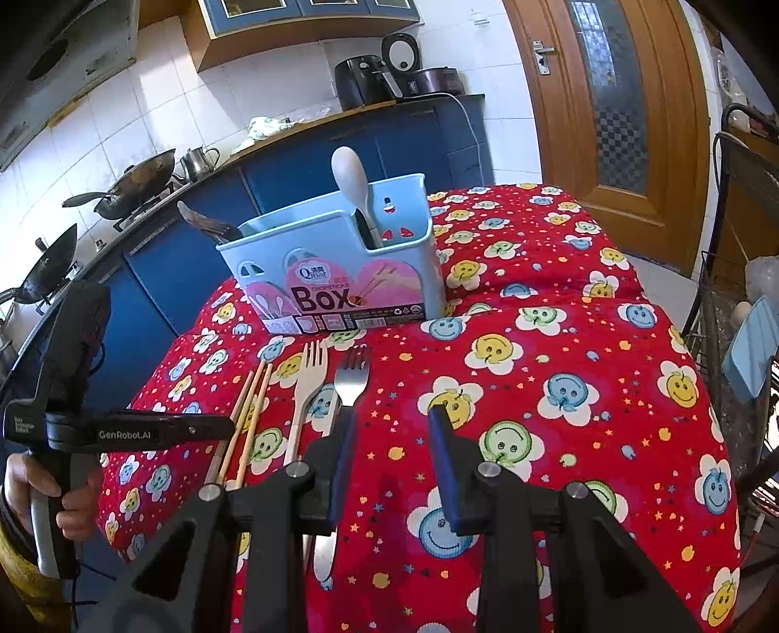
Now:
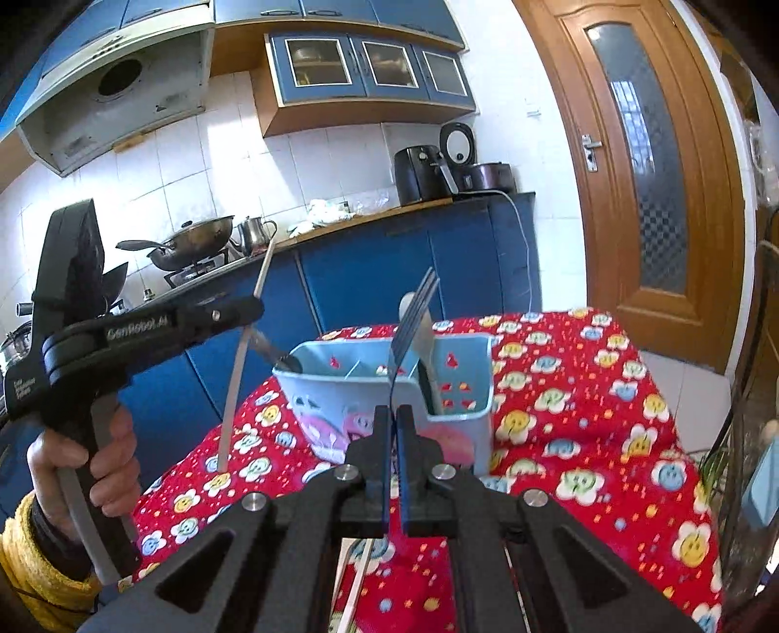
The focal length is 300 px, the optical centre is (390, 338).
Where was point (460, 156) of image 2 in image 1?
[404, 64]
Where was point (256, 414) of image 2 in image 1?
[213, 315]
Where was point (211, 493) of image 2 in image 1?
[174, 398]
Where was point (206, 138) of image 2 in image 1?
[139, 87]
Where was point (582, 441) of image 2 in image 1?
[539, 287]
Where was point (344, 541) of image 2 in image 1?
[298, 398]
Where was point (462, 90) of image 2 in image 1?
[405, 3]
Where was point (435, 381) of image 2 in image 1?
[375, 229]
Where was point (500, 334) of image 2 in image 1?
[447, 204]
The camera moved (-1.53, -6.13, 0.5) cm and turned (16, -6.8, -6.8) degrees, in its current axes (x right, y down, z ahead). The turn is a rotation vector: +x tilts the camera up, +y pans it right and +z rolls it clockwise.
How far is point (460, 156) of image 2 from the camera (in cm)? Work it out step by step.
In image 1: (404, 64)
Lens distortion: too large to triangulate
Depth by eye: about 137.9 cm
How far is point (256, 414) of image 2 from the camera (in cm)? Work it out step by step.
In image 1: (213, 315)
Lens distortion: too large to triangulate
Depth by eye: about 39.8 cm
